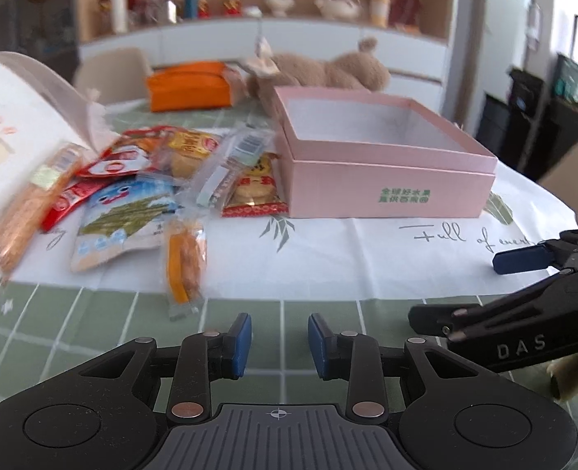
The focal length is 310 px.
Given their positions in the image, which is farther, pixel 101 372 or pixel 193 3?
pixel 193 3

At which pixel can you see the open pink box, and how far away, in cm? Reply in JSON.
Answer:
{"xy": [383, 181], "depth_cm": 22.9}

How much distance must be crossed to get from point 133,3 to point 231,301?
157.3 cm

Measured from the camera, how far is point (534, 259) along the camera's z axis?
6.66 inches

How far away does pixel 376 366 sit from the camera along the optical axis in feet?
0.25

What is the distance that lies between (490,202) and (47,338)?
0.42 m

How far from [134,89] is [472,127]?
3008mm

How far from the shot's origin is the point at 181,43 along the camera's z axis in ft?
3.37

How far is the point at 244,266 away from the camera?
0.20m

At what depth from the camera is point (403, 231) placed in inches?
9.53

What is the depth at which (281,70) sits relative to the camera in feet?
1.35

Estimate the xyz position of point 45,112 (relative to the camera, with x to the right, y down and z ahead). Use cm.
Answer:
(-26.9, -14.1, 24.1)

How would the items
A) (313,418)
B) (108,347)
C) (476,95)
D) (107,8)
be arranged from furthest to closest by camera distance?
(476,95), (107,8), (108,347), (313,418)

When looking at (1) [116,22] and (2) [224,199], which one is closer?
(2) [224,199]

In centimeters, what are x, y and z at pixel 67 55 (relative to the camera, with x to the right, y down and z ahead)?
(-101.7, -85.7, 96.0)

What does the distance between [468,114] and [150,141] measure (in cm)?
322.2

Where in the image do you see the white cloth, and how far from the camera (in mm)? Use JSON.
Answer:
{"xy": [338, 259], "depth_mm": 213}

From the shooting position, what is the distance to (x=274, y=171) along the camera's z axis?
273 mm

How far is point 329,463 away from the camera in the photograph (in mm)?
43
